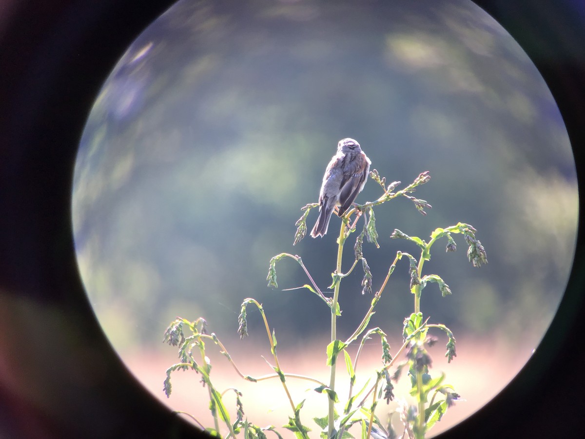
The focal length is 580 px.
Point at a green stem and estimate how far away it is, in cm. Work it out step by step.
Pixel: (274, 351)
Opposite edges: (254, 299), (293, 412)
Apparent size = √((293 - 254)² + (412 - 299)²) = 120 px
True size ≈ 16.5 cm
Depth = focal length × true size / apparent size = 580 × 16.5 / 120 = 79.8 cm
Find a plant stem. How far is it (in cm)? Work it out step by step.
Pixel: (209, 389)
Opposite edges: (201, 344), (219, 433)
Apparent size = √((219 - 201)² + (433 - 344)²) = 91 px
True size ≈ 12.2 cm
Depth = focal length × true size / apparent size = 580 × 12.2 / 91 = 77.8 cm
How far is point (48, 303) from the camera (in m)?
0.984
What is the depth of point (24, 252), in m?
0.957
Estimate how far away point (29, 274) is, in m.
0.961
